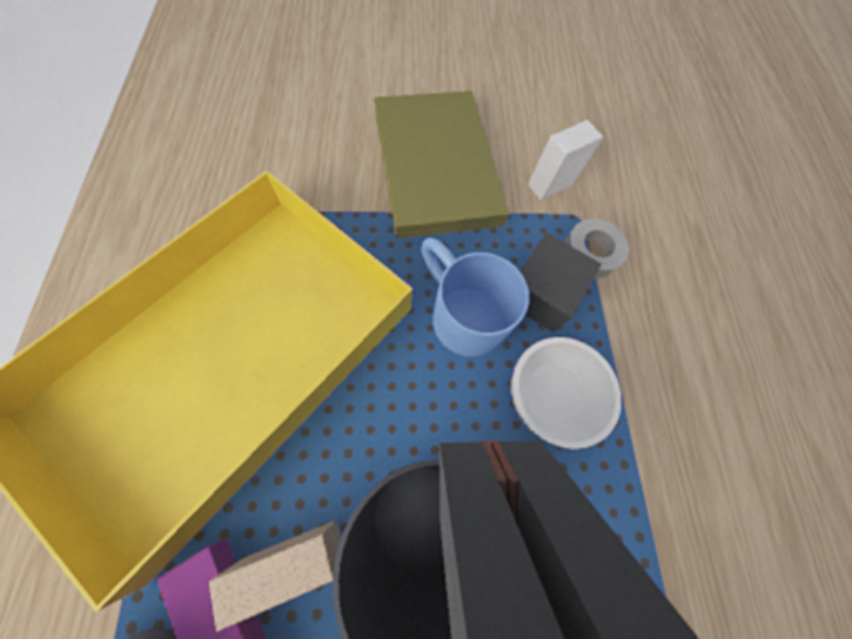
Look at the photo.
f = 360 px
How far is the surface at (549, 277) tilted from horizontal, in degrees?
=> 0
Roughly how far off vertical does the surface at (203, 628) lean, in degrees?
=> 90
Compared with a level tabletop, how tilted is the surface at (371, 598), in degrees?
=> 88
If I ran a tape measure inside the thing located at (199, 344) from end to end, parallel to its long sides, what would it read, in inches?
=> 11
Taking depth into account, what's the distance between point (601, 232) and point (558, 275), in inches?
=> 4
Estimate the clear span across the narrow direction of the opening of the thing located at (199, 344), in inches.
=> 7
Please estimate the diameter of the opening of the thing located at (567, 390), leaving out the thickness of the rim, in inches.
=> 3
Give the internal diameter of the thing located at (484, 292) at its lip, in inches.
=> 3
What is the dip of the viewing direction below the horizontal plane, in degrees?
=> 69
